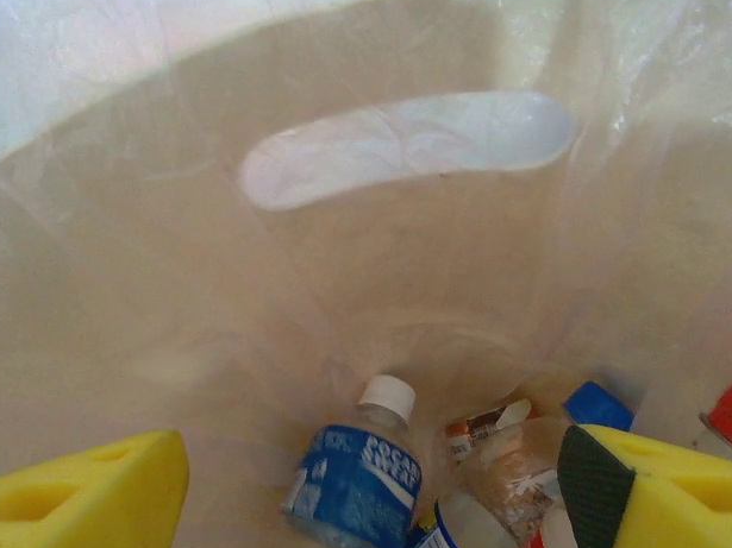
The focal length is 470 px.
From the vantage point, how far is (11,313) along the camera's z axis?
0.099 meters

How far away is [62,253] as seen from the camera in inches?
4.01

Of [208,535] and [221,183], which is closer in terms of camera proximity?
[221,183]

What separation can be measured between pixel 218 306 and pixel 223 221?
32 millimetres

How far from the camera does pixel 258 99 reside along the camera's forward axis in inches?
4.07

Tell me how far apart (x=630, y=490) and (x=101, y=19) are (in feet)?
0.391

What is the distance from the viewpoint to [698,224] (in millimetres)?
120

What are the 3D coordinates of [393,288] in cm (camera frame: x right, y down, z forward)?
(1.1, 0.6, 18.7)

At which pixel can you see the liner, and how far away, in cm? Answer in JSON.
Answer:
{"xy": [657, 96], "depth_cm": 10.0}

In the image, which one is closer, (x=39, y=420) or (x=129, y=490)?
(x=129, y=490)

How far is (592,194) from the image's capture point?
128mm

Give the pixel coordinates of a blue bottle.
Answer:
(354, 483)

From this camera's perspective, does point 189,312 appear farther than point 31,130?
Yes

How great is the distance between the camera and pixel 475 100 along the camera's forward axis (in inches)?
4.35

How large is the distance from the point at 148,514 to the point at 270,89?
0.086 metres

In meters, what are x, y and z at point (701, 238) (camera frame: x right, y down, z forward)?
(0.089, -0.009, 0.123)

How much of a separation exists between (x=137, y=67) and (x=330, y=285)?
0.326 feet

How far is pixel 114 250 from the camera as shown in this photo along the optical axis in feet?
0.361

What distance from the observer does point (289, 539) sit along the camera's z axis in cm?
23.0
